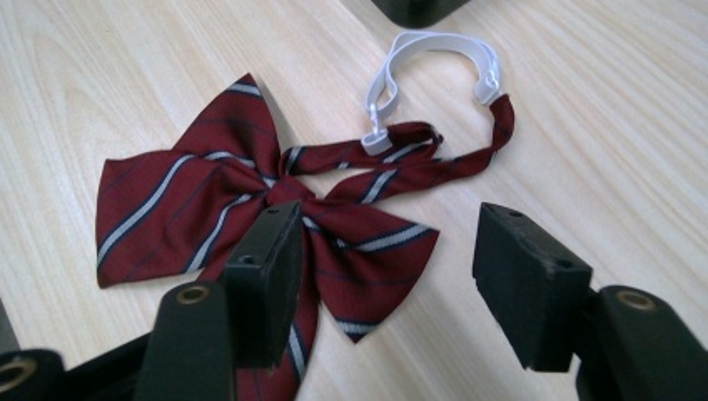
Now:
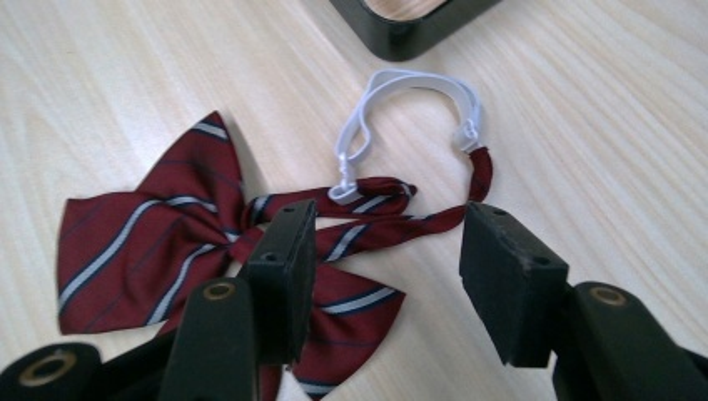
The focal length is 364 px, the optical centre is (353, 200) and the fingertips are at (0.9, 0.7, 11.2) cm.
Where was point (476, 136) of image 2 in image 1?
[497, 85]
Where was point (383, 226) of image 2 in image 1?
[413, 170]
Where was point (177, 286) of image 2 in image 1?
[215, 235]
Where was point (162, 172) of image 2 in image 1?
[198, 131]
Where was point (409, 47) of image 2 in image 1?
[427, 15]
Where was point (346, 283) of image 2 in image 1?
[380, 221]
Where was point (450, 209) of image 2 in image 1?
[475, 152]
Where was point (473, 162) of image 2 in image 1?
[493, 113]
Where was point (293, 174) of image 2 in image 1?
[322, 130]
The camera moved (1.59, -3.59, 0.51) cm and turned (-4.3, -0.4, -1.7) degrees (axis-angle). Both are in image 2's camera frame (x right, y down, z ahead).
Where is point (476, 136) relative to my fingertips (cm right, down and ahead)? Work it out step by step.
In image 1: (497, 85)
Lens distortion: small
Corrected for the turn = (497, 85) rotated by (4.3, 0.4, 1.7) degrees = (508, 58)
Parallax in y = 58 - 136 = -78 px
Pixels from centre = 58 - 200 = -142 px
Depth = (focal length * move down - pixels from centre * move ahead) / parallax = (364 * (-3.59) - (-142) * 0.51) / (-78) = (-1306.76 - (-72.42)) / (-78) = -1234.34 / (-78) = 15.8 cm
Right of the camera = (x - centre x) * depth / focal length = (476 - 353) * 15.8 / 364 = 5.3 cm
Down from the camera = (y - centre y) * depth / focal length = (136 - 200) * 15.8 / 364 = -2.8 cm
From the fingertips = (right, down, depth) - fingertips = (5.3, -2.8, 15.8) - (0.9, 0.7, 11.2) = (4.4, -3.5, 4.6) cm
Between the fingers? no
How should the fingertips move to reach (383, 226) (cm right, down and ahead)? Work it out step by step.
In image 1: (413, 170)
Lens distortion: small
Corrected for the turn = (413, 170) rotated by (4.3, 0.4, 1.7) degrees = (417, 144)
Parallax in y = 144 - 226 = -82 px
Pixels from centre = 144 - 200 = -56 px
Depth = (focal length * move down - pixels from centre * move ahead) / parallax = (364 * (-3.59) - (-56) * 0.51) / (-82) = (-1306.76 - (-28.56)) / (-82) = -1278.2 / (-82) = 15.6 cm
Right of the camera = (x - centre x) * depth / focal length = (383 - 353) * 15.6 / 364 = 1.3 cm
Down from the camera = (y - centre y) * depth / focal length = (226 - 200) * 15.6 / 364 = 1.1 cm
From the fingertips = (right, down, depth) - fingertips = (1.3, 1.1, 15.6) - (0.9, 0.7, 11.2) = (0.4, 0.4, 4.4) cm
Between the fingers? no
